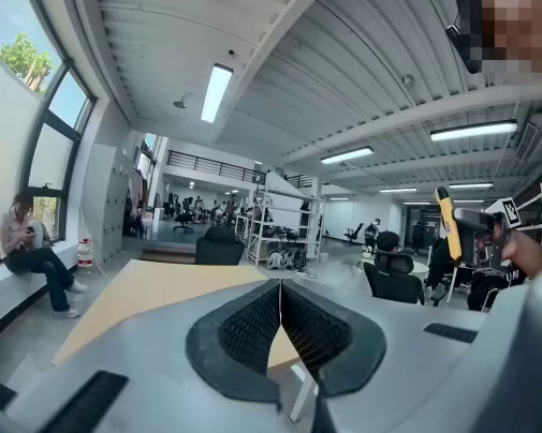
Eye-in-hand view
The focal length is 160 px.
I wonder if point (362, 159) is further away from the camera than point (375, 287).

Yep.

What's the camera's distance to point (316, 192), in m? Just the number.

4.65

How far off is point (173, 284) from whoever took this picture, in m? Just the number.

0.89

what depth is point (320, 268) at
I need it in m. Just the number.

3.96

